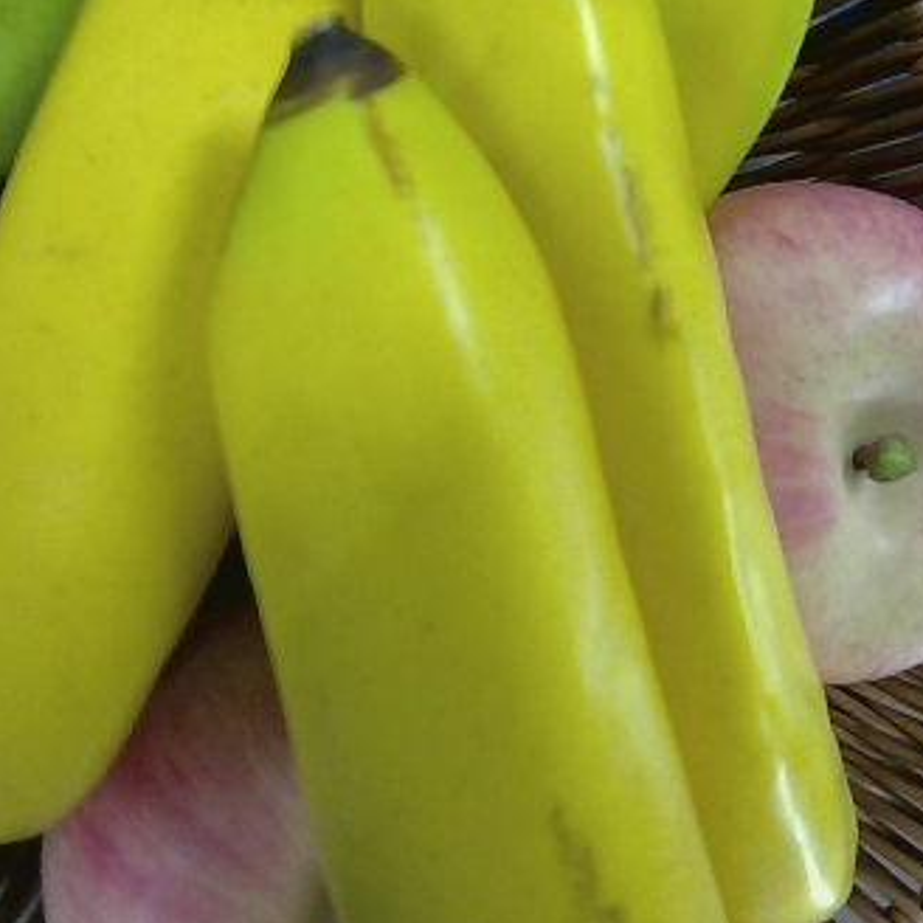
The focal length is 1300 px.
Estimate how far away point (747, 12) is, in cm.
19.1
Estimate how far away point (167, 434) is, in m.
0.143
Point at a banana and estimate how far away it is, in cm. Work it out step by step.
Pixel: (479, 730)
Edge pixels: (254, 579), (601, 483)
Span in the image = √((601 − 254)² + (579 − 483)²) = 360 px
True span ≈ 3.7 cm
Distance from the camera = focal length × true span / span in the image = 1300 × 3.7 / 360 = 13.4 cm
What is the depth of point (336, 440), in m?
0.126
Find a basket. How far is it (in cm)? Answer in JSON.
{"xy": [879, 111], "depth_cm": 24.9}
